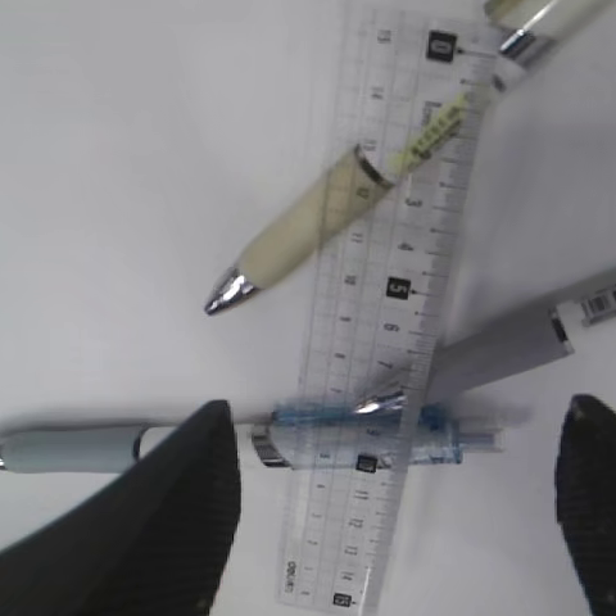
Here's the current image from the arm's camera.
In standard image coordinates, is the x value of the blue-grey pen at (103, 447) less than half the image width? Answer: yes
If the image is rotated 180 degrees, which side of the blue-grey pen at (103, 447) does the cream pen at (324, 218) end up on: left or right? Answer: left
Turn the image upside down: which of the grey pen at (590, 315) or the cream pen at (324, 218) would now appear lower? Answer: the cream pen
